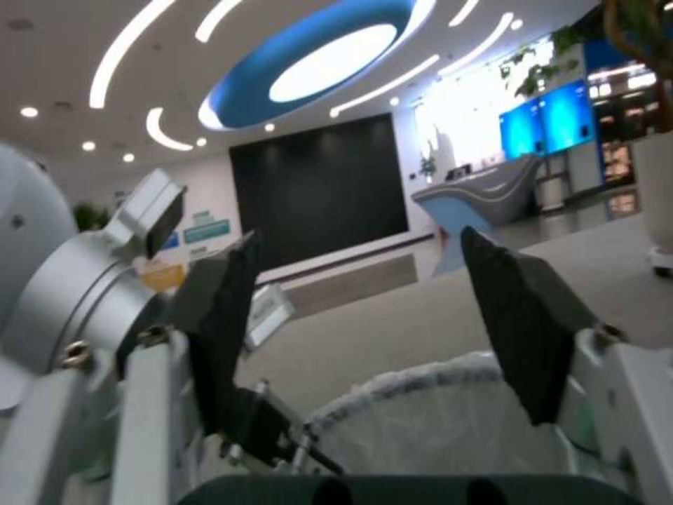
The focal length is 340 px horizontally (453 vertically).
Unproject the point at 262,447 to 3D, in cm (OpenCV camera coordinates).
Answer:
(-5.4, 10.6, 24.1)

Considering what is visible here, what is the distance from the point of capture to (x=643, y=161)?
1.356m

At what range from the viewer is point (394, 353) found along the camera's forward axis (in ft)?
4.669

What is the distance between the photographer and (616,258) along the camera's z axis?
173.4cm

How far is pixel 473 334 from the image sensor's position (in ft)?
4.551

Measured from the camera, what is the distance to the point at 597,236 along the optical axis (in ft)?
7.657

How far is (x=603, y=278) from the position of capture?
1516 mm

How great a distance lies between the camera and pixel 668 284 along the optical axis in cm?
124.4

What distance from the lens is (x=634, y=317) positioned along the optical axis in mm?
1083

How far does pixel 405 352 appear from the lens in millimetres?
1400
